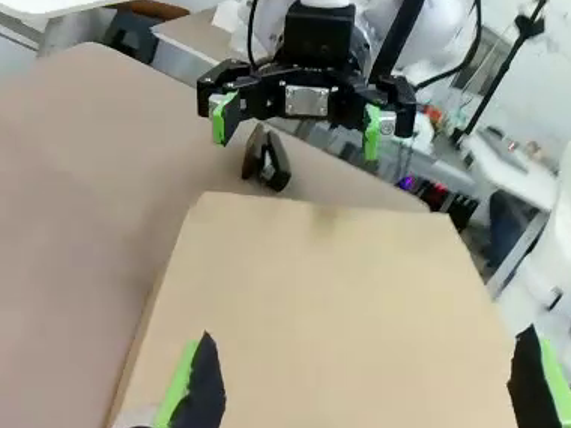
Query: Compare point 531,260 with point 272,239: which one is closer to the camera? Reply in plain English.
Result: Point 272,239 is closest.
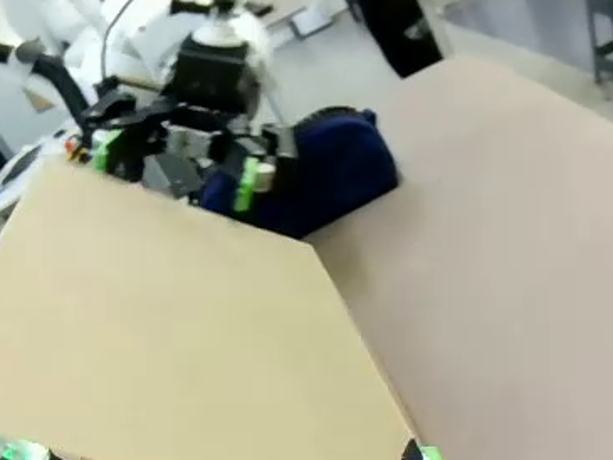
Query: Compare point 529,188 with point 182,292: which one is closer to the camera? Reply in plain English.
Result: Point 182,292 is closest.
